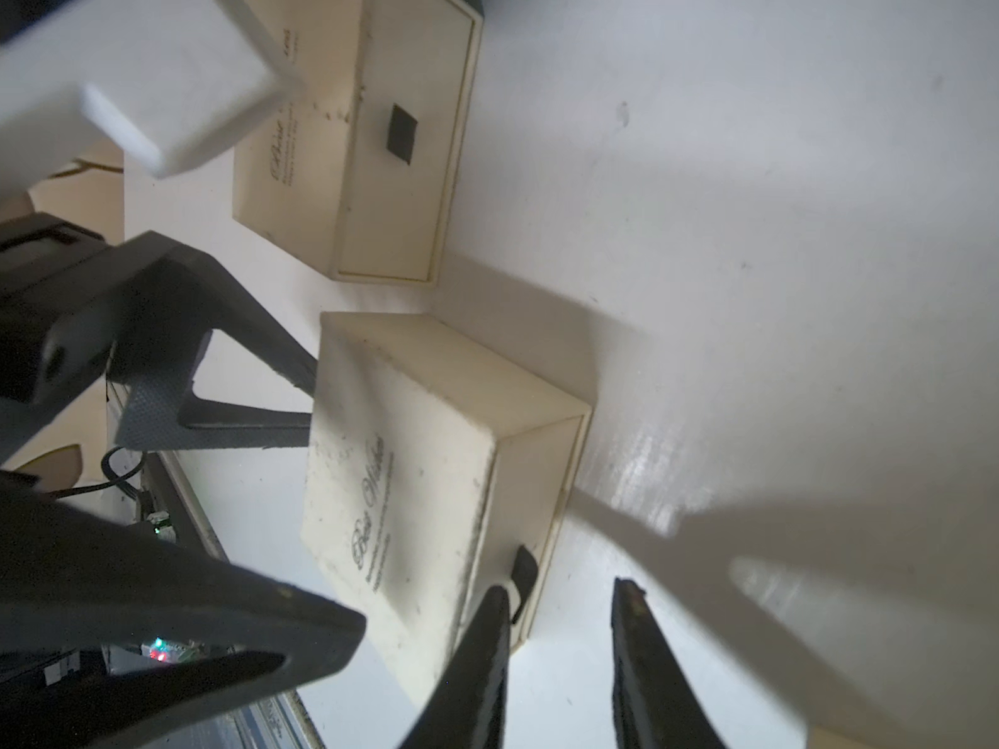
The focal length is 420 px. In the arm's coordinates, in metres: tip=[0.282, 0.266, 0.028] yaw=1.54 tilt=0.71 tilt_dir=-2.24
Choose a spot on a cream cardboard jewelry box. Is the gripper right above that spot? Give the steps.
Cream cardboard jewelry box: pixel (445, 442)
Going straight down, the gripper lands at: (589, 577)
Error right in the picture ≈ -0.023 m
Error up in the picture ≈ 0.036 m
Picture right, in the arm's axes = (cos(yaw), sin(yaw)) = (cos(1.54), sin(1.54)) = (0.031, 1.000)
Picture up, in the arm's axes = (-sin(yaw), cos(yaw)) = (-1.000, 0.031)
Move = error right · picture right + error up · picture up = -0.023 · (0.031, 1.000) + 0.036 · (-1.000, 0.031) = (-0.037, -0.022) m
New position = tip + move = (0.282, 0.266) + (-0.037, -0.022) = (0.245, 0.244) m
Distance to move = √((-0.037)² + (-0.022)²) = 0.043 m
Lined up (within 0.02 m)? 0.043 ≥ 0.02, so no
